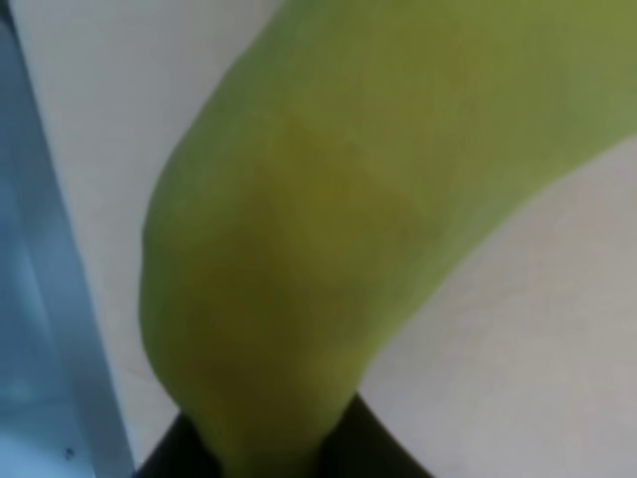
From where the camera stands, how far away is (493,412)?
1.074ft

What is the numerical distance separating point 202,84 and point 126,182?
2.49 inches

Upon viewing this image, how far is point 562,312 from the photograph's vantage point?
31.7cm

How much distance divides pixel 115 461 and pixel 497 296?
0.35 metres

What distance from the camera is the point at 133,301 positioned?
32.2 centimetres

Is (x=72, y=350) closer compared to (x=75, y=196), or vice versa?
(x=75, y=196)

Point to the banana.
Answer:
(328,219)

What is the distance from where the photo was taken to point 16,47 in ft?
1.01

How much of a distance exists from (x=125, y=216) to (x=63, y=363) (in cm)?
21.9

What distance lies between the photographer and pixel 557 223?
31.0cm

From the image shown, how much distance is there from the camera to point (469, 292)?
0.32 metres

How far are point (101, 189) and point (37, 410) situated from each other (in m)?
0.26

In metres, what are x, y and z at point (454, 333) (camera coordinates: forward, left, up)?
(0.321, -0.068, -0.043)

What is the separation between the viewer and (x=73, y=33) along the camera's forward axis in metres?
0.30

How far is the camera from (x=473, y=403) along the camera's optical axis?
0.33 metres

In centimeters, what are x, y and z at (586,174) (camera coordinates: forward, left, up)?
(30.6, -13.0, 3.8)

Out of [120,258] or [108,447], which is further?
[108,447]
